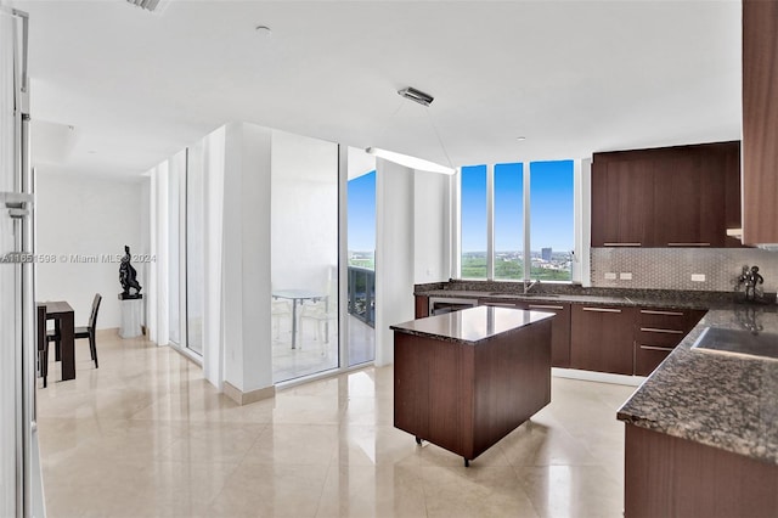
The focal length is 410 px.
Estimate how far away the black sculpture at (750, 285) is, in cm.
427.9
